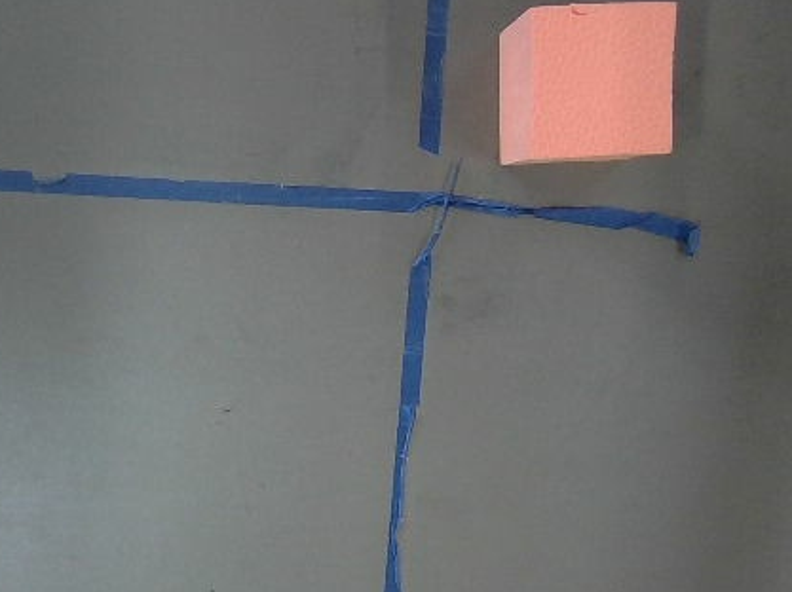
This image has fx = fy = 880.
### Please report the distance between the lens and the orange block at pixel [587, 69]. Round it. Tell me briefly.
Depth: 35 cm.

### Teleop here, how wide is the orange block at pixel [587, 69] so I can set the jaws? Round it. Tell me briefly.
Looks like 8 cm.

